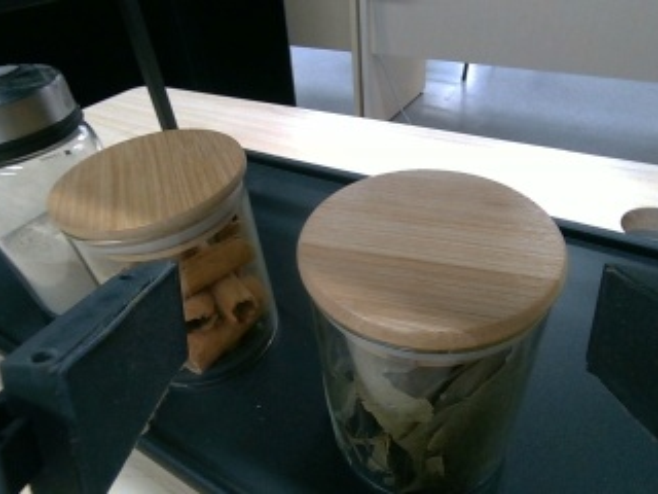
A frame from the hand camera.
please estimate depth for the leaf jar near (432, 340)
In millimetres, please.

90 mm

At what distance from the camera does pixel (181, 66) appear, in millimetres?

1081 mm

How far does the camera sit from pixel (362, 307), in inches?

3.7 in

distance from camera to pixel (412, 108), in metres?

2.130 m

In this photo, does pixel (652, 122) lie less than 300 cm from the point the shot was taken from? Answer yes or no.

yes

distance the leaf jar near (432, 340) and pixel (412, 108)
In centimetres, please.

218.5 cm

